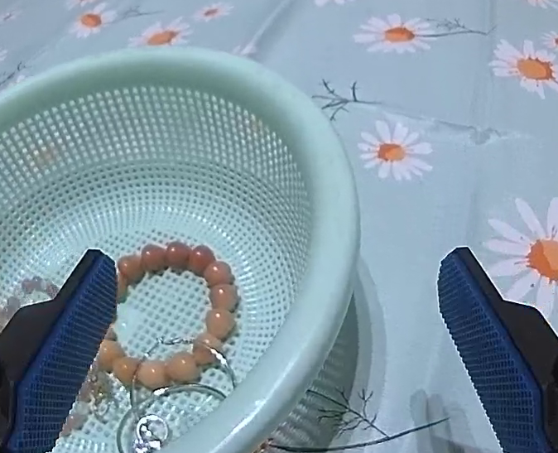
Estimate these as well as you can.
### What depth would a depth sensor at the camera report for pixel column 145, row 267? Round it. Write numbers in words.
twenty-three centimetres

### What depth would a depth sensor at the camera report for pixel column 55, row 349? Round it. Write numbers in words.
nine centimetres

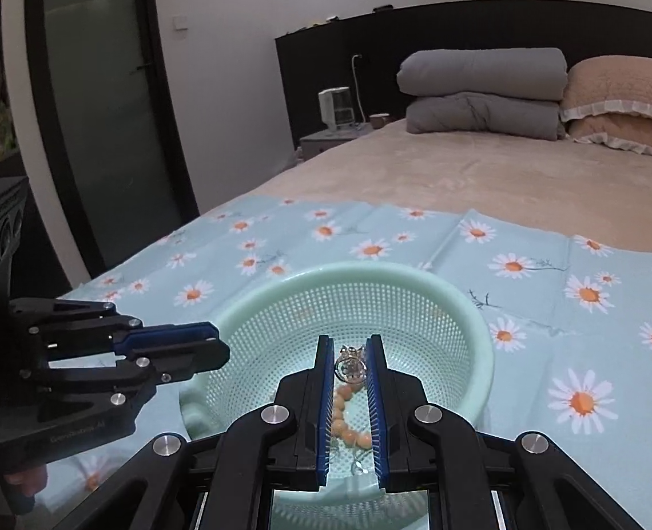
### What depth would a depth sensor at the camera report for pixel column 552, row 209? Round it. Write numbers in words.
fifty-one centimetres

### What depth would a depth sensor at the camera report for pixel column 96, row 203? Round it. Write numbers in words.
one hundred thirty-eight centimetres

